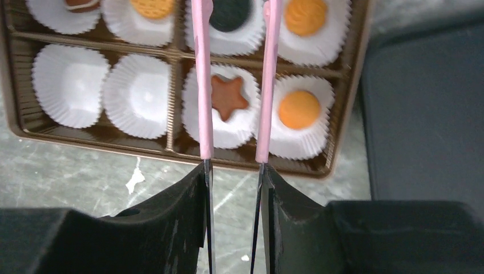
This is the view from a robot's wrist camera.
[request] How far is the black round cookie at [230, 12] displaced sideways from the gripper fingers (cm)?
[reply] 1.0 cm left.
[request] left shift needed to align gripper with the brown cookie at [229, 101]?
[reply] Yes.
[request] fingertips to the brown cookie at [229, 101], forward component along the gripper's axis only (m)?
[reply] 0.116 m.
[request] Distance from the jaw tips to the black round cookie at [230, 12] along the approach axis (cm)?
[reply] 16.5 cm.
